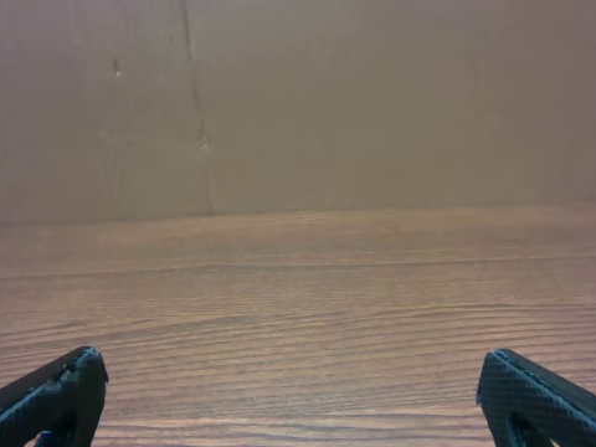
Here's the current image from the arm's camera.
(1) Find the depth of the brown cardboard wall at (296, 99). Give it in centimeters.
Solution: 56
(2) Find the depth of the spot at pixel (319, 277). Give it in centimeters.
Solution: 47
(3) Find the depth of the spot at pixel (102, 112). Give it in centimeters.
Solution: 56
